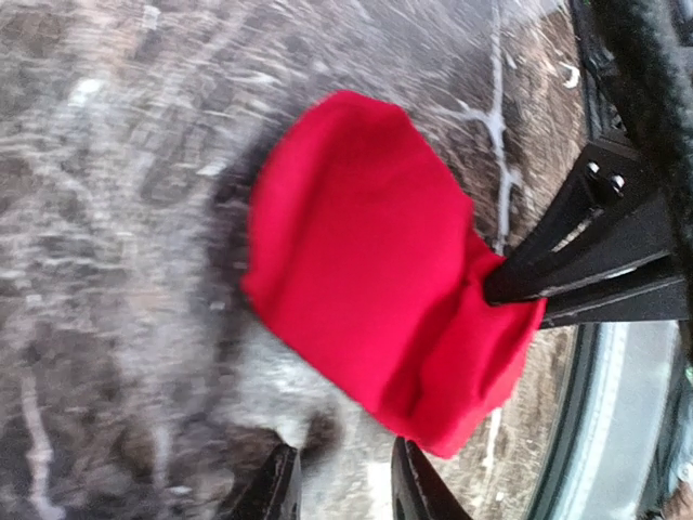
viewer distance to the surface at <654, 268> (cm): 8.6
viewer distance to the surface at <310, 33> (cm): 10.6
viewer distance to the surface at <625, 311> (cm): 9.6
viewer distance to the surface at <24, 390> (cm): 6.1
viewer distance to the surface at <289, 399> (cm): 9.7
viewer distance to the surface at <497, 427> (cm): 14.9
